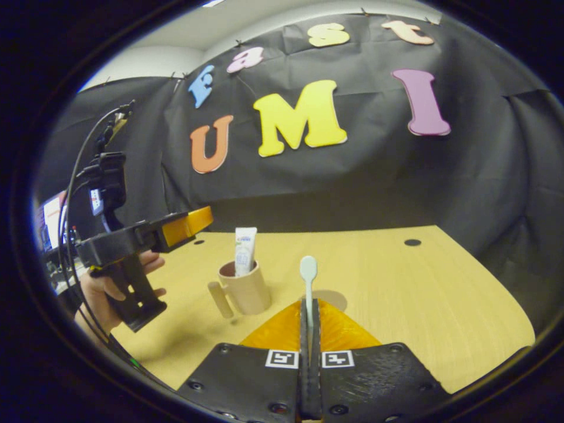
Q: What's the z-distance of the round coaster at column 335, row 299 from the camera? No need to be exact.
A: I'd estimate 32 centimeters.
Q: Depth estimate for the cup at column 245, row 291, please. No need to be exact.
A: Approximately 30 centimeters.
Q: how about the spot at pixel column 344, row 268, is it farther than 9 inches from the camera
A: Yes
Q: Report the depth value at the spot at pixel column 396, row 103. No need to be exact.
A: That's 48 centimeters.
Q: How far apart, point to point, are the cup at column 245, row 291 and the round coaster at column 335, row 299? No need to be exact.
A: approx 17 centimeters
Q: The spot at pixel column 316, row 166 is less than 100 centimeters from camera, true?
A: Yes
